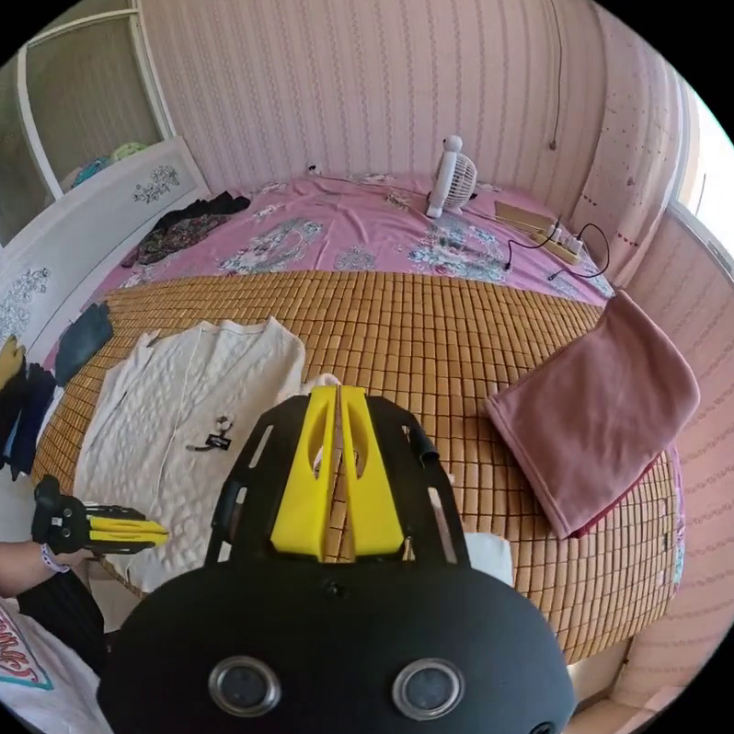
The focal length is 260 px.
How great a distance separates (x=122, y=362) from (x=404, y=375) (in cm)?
69.8

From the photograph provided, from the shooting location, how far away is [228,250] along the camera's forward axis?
809mm

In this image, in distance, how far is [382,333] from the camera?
0.519 metres

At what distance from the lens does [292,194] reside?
113.6 centimetres

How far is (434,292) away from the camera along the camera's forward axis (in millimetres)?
601

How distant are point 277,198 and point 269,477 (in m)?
1.456

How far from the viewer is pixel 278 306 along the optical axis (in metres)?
0.585

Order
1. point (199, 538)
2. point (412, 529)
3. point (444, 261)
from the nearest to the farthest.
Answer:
point (412, 529), point (199, 538), point (444, 261)

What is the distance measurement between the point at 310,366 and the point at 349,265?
354mm

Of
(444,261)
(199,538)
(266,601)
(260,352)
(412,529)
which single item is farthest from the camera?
(444,261)

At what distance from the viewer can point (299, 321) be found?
55.0cm

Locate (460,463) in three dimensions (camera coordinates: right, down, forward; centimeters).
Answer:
(14.2, 14.0, 35.6)

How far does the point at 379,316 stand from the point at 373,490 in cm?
50.3

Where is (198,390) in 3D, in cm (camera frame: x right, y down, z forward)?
(-34.1, 4.2, 44.7)

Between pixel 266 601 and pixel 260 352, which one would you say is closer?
pixel 266 601

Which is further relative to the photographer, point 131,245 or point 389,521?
point 131,245

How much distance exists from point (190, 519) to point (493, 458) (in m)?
0.496

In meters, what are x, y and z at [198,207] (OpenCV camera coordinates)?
(-0.886, -0.901, 1.065)

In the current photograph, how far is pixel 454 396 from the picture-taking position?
427 millimetres

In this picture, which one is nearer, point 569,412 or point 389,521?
point 389,521

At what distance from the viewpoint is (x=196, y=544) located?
0.283m

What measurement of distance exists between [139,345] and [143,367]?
0.095 metres

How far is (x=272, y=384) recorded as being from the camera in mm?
449
